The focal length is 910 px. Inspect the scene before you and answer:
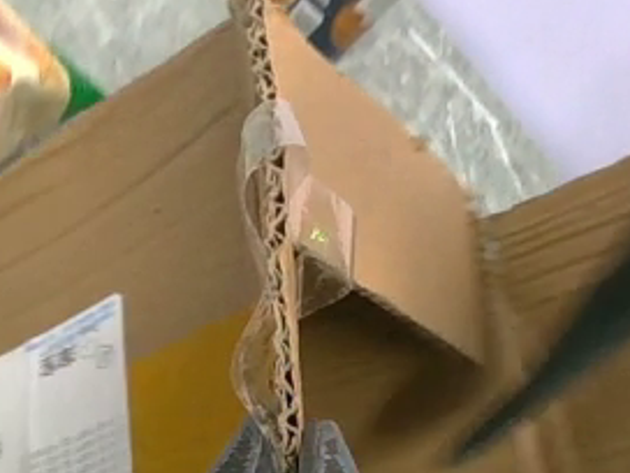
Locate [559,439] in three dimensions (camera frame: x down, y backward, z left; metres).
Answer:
(0.069, -0.302, -0.083)

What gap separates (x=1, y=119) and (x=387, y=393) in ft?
0.637

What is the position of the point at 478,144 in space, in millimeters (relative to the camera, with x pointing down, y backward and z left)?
(-69, -700, -125)

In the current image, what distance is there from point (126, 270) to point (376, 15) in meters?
0.406

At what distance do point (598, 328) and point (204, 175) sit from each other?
0.102 meters

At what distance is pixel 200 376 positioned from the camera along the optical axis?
0.614ft

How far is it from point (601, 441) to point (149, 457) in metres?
0.167

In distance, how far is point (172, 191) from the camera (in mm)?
216

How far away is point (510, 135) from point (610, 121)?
3.80 inches

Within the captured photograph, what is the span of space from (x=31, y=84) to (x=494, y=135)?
42.2 cm

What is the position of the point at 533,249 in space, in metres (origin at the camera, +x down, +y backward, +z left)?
(0.005, -0.319, -0.077)

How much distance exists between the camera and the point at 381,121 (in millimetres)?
282

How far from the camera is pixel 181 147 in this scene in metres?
0.222

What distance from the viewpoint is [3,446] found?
0.218 meters

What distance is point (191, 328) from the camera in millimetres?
194

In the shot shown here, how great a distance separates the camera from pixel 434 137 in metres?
0.670

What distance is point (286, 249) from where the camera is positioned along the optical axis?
143 millimetres

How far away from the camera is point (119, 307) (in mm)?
211
